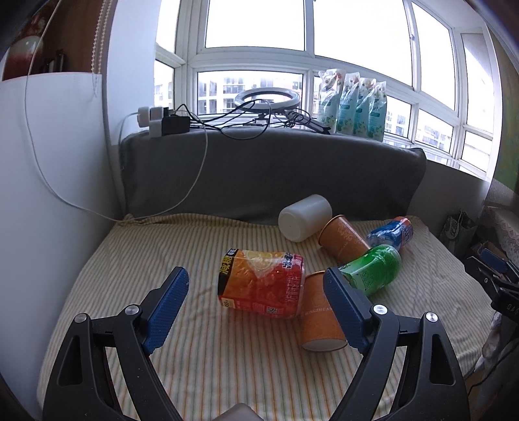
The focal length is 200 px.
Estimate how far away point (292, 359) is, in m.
0.18
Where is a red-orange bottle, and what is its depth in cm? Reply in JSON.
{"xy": [261, 283], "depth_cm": 20.9}
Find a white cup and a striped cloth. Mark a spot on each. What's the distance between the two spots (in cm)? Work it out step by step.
White cup: pixel (305, 217), depth ≈ 34.7 cm
Striped cloth: pixel (161, 259), depth ≈ 32.5 cm
Gap in the image plane ≈ 26.8 cm
Depth gap = 34.7 - 32.5 = 2.2 cm
Straight-line distance = √(gap in the image plane² + depth gap²) = √(26.8² + 2.2²) = 26.9 cm
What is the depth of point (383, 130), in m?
0.54
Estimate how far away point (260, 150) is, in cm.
40.5
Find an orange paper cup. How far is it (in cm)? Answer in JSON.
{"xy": [319, 319], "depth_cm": 18.1}
